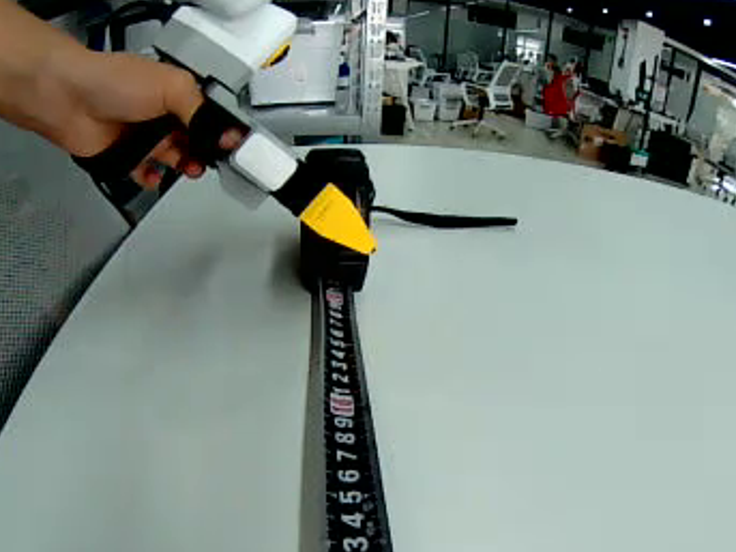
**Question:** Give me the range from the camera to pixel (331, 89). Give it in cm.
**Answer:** 124.1

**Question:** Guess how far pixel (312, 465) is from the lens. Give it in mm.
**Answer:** 181

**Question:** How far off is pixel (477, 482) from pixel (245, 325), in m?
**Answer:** 0.165

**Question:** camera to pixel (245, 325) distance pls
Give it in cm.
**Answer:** 26.9

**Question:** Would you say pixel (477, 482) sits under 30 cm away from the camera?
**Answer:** Yes

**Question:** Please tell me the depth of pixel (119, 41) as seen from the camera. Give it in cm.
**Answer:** 229.5

